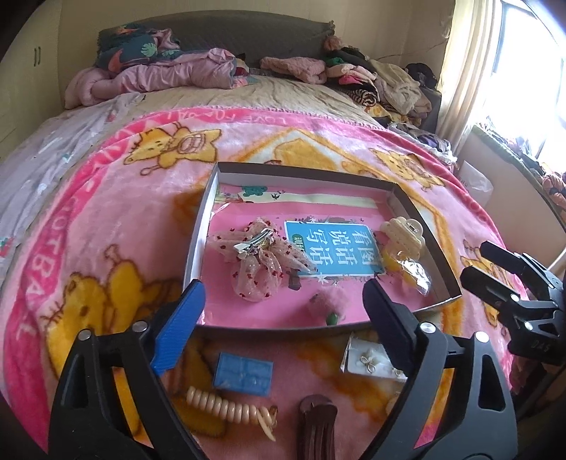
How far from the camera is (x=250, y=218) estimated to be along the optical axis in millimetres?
275

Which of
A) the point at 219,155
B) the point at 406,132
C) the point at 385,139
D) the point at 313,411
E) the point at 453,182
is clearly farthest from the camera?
the point at 406,132

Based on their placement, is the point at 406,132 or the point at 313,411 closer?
the point at 313,411

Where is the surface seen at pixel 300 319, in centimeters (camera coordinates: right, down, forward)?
(1.7, 8.8, 19.3)

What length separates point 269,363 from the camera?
142 mm

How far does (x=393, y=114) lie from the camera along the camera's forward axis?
1.384 metres

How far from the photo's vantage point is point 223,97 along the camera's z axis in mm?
773

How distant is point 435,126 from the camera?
4.480ft

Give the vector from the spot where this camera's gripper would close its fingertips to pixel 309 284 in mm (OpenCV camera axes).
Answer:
(28, 26, 89)

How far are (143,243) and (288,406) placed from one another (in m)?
0.226

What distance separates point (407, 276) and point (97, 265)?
0.369 meters

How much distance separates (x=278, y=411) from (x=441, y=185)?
0.613 metres

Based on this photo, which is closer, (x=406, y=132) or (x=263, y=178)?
(x=263, y=178)

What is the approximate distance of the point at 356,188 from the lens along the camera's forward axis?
343 millimetres

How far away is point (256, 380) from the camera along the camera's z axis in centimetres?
13.1

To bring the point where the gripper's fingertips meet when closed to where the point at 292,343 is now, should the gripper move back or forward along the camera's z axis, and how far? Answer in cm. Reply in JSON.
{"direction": "forward", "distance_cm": 4.5}

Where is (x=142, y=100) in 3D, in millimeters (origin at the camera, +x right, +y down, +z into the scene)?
(-634, -566, 715)

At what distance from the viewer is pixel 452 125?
1.208 meters

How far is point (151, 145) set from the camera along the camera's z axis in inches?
15.12

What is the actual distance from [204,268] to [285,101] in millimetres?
826

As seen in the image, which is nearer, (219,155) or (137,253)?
(137,253)

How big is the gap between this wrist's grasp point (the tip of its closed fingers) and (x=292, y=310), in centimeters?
8.2

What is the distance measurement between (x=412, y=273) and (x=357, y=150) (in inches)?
14.77

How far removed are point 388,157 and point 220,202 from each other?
48.0cm

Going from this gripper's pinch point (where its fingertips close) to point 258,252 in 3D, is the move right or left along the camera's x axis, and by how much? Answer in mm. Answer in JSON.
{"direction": "left", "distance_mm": 22}

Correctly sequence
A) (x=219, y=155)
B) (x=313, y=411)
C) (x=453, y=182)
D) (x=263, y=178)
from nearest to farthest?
(x=313, y=411), (x=263, y=178), (x=219, y=155), (x=453, y=182)

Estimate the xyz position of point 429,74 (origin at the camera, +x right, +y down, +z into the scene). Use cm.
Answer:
(136.2, -139.9, 129.5)
